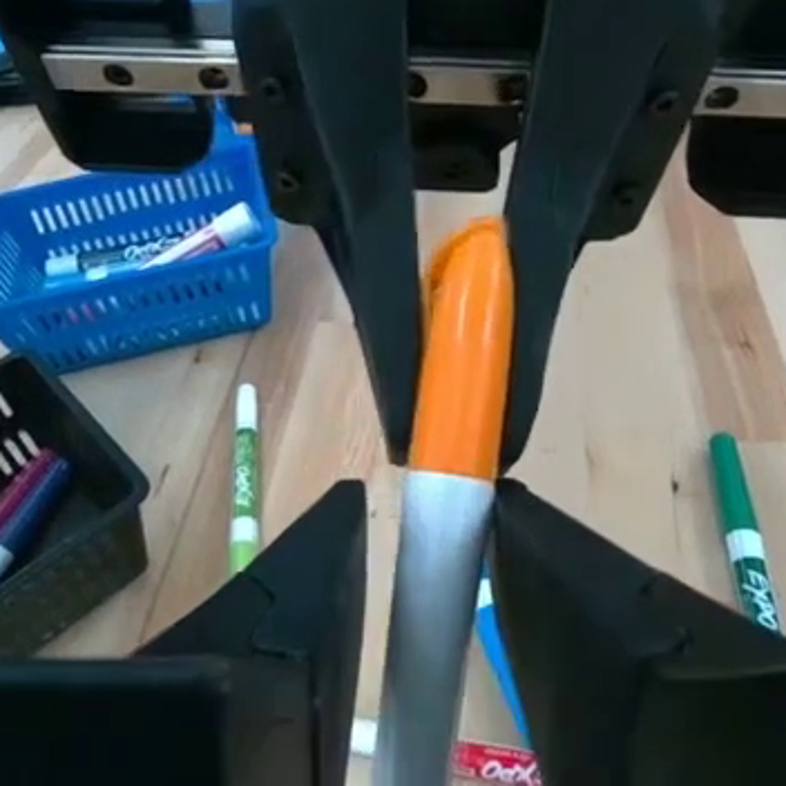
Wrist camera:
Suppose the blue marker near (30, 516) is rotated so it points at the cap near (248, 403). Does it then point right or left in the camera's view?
Right
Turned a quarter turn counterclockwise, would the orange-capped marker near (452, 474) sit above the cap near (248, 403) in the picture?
Yes
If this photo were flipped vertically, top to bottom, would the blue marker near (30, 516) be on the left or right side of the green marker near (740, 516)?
Left
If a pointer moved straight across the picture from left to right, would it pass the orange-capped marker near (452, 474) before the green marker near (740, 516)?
Yes
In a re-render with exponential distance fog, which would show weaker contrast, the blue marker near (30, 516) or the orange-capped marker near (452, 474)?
The blue marker
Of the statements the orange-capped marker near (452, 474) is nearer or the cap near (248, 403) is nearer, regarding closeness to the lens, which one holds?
The orange-capped marker is nearer
